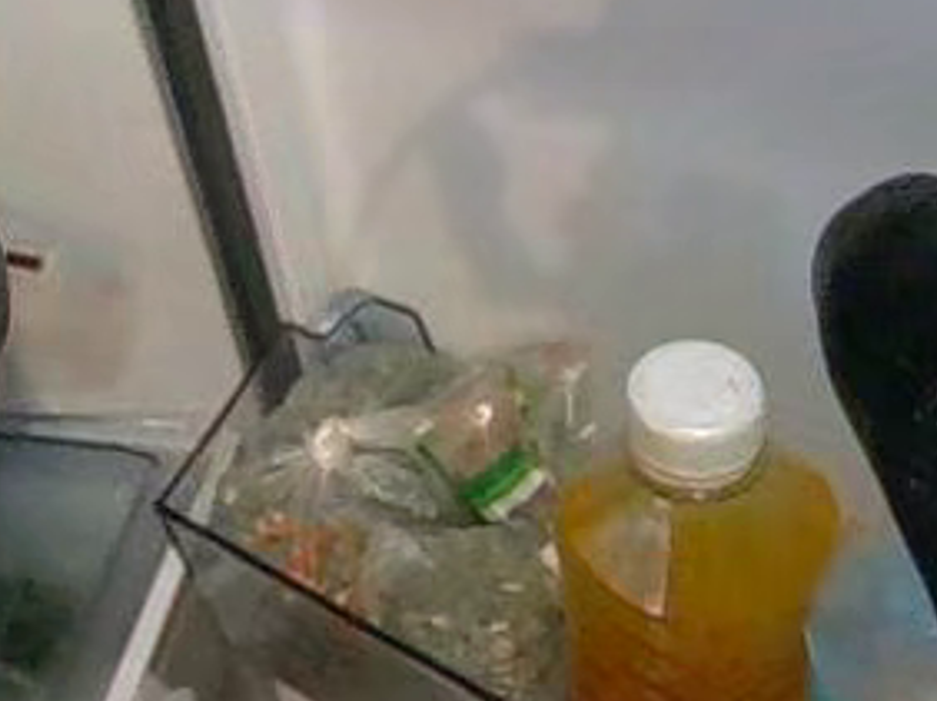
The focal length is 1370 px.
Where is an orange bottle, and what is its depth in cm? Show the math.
Position in the image: (699, 543)
Opposite edges: (562, 567), (808, 605)
Size in the image = √((808 - 562)² + (605 - 567)²) = 249 px
True size ≈ 5.9 cm
Depth = focal length · true size / size in the image = 1370 · 5.9 / 249 = 32.5 cm
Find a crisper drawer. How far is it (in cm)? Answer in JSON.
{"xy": [330, 642], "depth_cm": 46.5}
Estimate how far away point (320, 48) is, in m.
0.448
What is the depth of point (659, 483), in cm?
31.5
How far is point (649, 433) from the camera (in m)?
0.310
